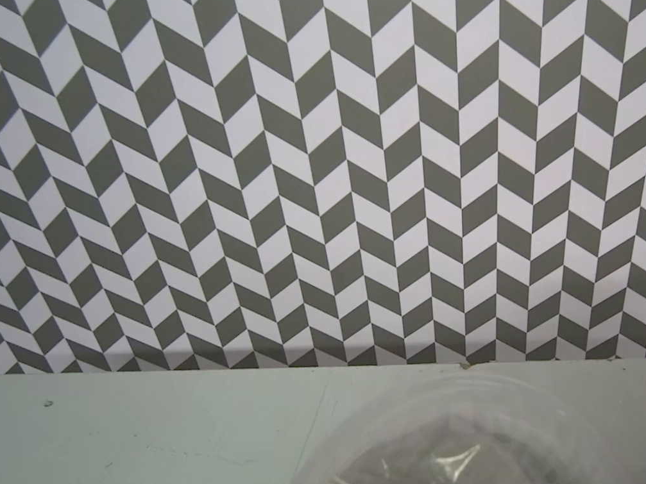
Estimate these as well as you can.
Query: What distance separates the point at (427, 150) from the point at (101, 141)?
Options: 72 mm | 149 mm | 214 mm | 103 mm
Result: 214 mm
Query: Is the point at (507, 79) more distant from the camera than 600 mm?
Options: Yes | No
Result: No
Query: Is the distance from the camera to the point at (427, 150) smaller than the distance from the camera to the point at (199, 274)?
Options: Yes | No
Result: Yes
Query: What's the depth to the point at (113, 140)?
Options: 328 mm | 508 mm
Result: 328 mm
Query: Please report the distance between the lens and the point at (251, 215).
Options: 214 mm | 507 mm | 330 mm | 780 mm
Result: 330 mm
